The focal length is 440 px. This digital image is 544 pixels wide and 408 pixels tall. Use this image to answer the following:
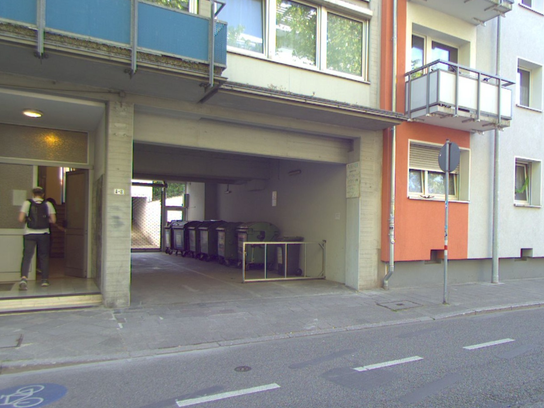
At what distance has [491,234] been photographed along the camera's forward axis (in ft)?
37.3

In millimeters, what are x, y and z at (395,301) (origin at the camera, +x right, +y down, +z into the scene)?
(2433, 1845, 8451)

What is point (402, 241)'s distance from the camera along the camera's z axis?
10232mm

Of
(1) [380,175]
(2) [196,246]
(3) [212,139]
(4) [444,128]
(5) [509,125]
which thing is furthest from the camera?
(2) [196,246]

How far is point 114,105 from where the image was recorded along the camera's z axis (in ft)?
25.5

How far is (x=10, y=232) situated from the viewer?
9.30 metres

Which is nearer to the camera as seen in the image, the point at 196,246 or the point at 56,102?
the point at 56,102

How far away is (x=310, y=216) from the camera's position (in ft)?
39.7

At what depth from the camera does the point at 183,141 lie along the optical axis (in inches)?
348

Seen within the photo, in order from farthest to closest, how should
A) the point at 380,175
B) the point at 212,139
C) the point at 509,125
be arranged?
the point at 509,125
the point at 380,175
the point at 212,139

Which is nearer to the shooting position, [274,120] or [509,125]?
[274,120]

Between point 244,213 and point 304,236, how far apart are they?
4581 mm

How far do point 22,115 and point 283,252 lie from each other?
617 cm

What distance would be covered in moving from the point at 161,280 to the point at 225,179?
7136 mm

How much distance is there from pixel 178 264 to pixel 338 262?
18.0 feet

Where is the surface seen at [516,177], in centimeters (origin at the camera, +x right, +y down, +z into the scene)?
(760, -79, 1318)

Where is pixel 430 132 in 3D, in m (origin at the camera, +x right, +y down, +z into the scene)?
(3.93, -1.71, 10.75)

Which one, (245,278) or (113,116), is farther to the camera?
(245,278)

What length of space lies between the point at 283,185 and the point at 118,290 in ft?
22.6

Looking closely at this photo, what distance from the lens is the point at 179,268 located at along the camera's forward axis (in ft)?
42.2

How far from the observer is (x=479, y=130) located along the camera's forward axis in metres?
11.2

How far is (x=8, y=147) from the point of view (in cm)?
933

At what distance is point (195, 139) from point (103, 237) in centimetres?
253
